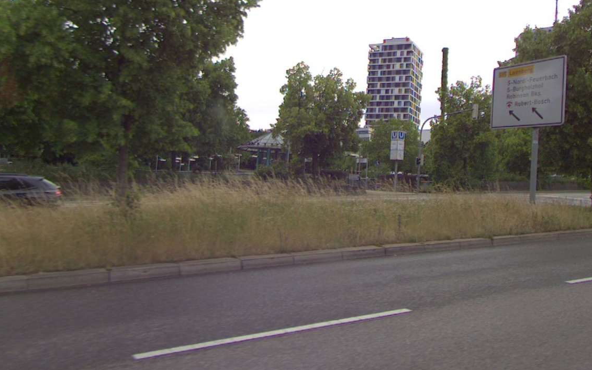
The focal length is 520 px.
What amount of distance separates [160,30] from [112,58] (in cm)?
171

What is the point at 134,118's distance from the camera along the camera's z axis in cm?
971

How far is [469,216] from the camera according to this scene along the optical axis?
12278mm

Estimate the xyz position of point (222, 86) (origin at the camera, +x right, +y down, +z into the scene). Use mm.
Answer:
(-4358, -5648, 30338)

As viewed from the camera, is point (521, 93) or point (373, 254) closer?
point (373, 254)

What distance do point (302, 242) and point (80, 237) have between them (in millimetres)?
3734

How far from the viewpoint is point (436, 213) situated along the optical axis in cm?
1181

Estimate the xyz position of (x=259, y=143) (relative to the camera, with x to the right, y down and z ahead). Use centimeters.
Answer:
(-386, -430, 5483)

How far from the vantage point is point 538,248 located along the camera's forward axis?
1023cm

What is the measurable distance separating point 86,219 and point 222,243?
2.49m

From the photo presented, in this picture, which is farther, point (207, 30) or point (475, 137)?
point (475, 137)

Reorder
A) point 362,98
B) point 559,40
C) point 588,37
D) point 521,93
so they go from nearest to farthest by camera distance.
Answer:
1. point 521,93
2. point 588,37
3. point 559,40
4. point 362,98

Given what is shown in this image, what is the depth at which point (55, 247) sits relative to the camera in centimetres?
771

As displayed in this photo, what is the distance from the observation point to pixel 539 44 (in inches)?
723

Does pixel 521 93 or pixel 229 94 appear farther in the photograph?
pixel 229 94

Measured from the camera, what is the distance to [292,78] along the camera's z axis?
36.1 metres

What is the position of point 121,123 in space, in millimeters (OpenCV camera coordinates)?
(-3425, -1168, 10023)

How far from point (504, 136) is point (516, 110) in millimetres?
36177

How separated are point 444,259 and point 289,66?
98.4ft

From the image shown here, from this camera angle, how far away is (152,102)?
9.35 metres

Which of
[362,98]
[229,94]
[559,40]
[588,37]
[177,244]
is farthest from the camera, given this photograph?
[362,98]

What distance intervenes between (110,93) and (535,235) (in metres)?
9.89

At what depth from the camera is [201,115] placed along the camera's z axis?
3032 centimetres
